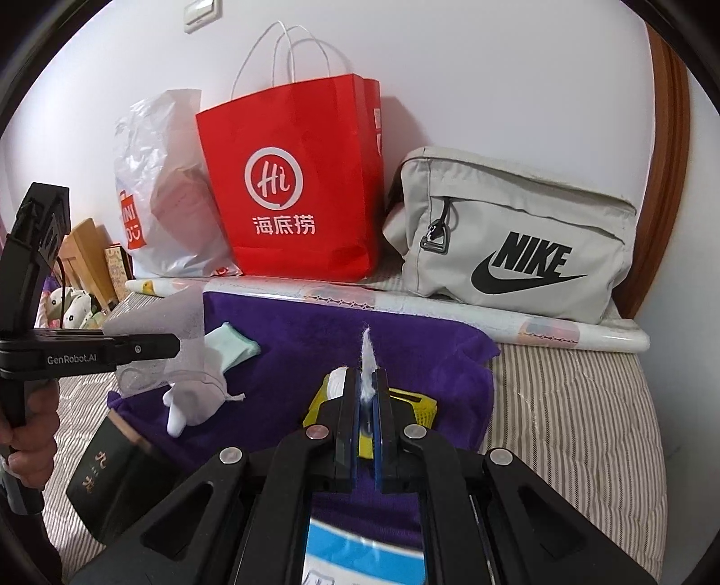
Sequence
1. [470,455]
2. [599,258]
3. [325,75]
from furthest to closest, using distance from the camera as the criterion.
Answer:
1. [325,75]
2. [599,258]
3. [470,455]

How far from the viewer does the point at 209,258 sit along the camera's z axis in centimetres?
39.6

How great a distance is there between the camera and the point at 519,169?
246 millimetres

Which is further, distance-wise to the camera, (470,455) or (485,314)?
(485,314)

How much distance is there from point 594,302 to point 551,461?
7.73 inches

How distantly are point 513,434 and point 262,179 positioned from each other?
1.304 ft

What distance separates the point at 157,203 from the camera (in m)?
0.301

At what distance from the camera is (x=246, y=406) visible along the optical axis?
0.796 feet

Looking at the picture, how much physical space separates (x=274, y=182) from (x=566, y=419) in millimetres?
425

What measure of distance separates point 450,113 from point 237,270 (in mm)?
412

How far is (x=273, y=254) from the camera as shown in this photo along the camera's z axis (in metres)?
0.383

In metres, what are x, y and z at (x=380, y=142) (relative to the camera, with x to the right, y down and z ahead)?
(0.021, -0.223, 0.332)

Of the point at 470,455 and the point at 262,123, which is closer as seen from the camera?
the point at 470,455

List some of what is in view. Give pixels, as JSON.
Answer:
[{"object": "blue box", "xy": [365, 554]}]

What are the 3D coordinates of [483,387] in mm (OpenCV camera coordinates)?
(96, 67, 206)

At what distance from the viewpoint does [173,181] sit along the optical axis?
31.0cm

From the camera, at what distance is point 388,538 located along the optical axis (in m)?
0.119

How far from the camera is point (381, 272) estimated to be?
1.312 feet
